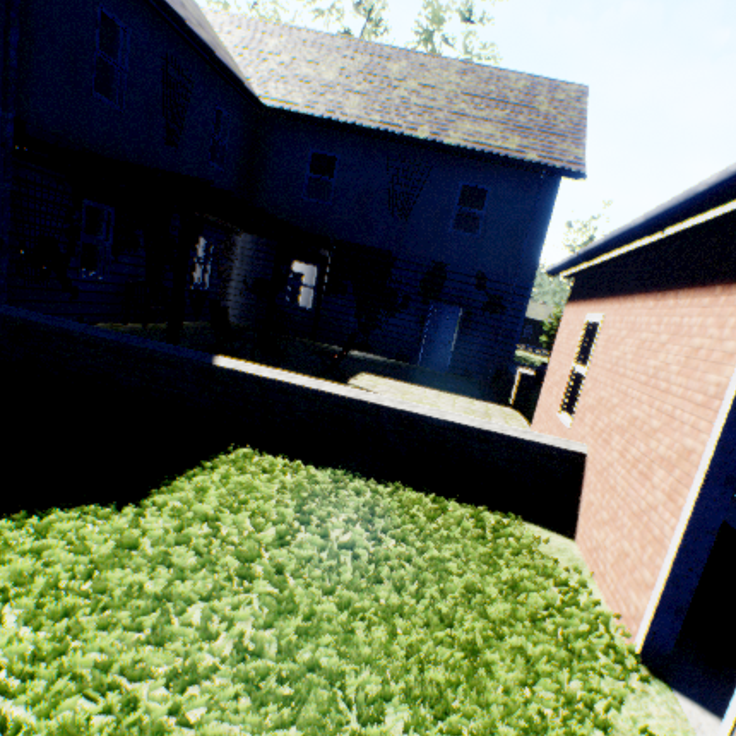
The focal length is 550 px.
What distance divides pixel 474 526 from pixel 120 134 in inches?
462

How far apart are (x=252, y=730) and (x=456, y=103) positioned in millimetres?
21064

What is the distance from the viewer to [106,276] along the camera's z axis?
13.2m

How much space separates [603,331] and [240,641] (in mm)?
5860

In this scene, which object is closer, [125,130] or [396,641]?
[396,641]

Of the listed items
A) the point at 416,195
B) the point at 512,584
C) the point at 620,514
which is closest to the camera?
the point at 512,584

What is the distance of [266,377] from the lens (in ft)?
22.3

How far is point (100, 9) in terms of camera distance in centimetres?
1166

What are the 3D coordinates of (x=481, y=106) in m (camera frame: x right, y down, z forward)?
(4.04, -8.89, 20.14)

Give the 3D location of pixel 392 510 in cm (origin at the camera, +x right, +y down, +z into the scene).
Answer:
(26, 144, 531)

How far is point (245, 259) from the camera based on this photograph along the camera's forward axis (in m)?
19.8

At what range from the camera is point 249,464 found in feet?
19.3

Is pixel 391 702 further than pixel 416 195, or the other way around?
pixel 416 195

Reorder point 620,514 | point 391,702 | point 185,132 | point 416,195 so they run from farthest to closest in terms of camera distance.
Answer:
1. point 416,195
2. point 185,132
3. point 620,514
4. point 391,702

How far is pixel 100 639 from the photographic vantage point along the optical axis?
273 centimetres

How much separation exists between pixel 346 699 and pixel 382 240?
17313mm

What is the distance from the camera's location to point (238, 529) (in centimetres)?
433

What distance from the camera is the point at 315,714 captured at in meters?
2.47

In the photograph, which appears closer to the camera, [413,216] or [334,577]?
[334,577]

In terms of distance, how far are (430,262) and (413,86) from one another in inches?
268

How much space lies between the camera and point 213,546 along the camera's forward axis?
3.96m

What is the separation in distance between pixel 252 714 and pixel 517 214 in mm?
17788

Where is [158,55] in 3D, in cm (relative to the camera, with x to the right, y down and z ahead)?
(-463, -685, 1366)
